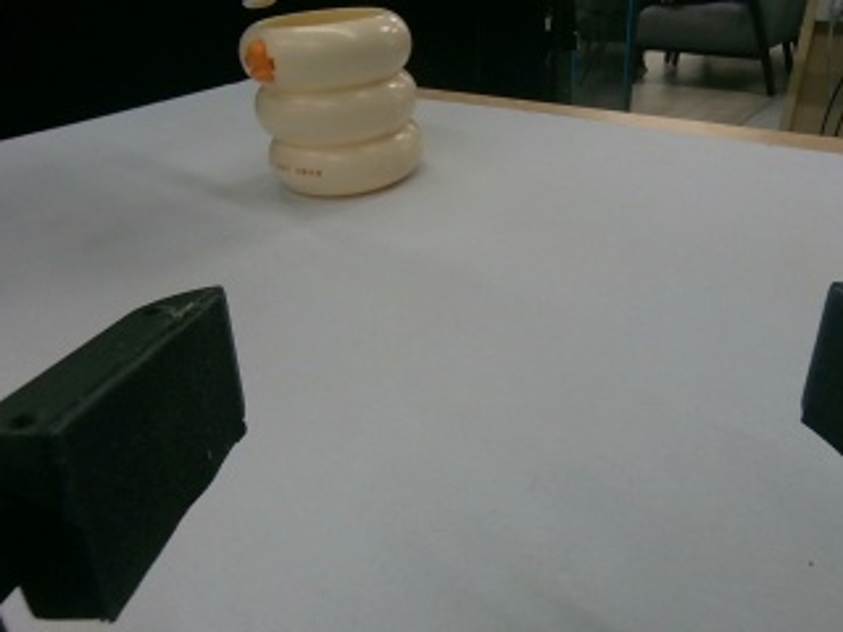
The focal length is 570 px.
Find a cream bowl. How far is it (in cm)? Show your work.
Location: (325, 48)
Edges: (241, 48), (409, 48)
Size in the image = 409 − 241 = 168 px
True size ≈ 9.6 cm
Depth = focal length × true size ÷ size in the image = 570 × 9.6 ÷ 168 = 32.6 cm
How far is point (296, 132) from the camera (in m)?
0.34
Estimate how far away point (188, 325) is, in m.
0.07
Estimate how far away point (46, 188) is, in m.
0.43
